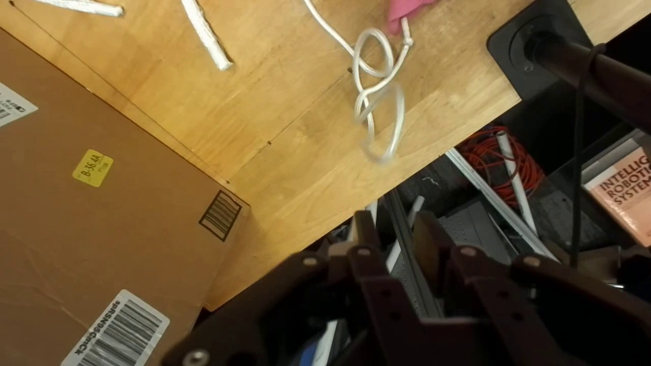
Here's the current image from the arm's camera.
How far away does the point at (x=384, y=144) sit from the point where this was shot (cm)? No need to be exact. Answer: Depth: 46 cm.
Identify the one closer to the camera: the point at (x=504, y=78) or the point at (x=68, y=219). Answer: Should be the point at (x=68, y=219).
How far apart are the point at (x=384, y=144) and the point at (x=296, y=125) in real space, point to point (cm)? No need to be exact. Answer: Somewhere around 11 cm.
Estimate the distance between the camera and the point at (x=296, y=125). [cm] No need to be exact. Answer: That's 45 cm.
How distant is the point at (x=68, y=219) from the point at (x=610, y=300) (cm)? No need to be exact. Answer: Somewhere around 39 cm.
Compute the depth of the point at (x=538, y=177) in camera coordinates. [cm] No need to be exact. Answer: 139 cm, roughly.
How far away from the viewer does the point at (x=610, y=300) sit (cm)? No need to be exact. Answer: 10 cm or so.
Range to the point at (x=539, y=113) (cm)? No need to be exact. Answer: 120 cm.
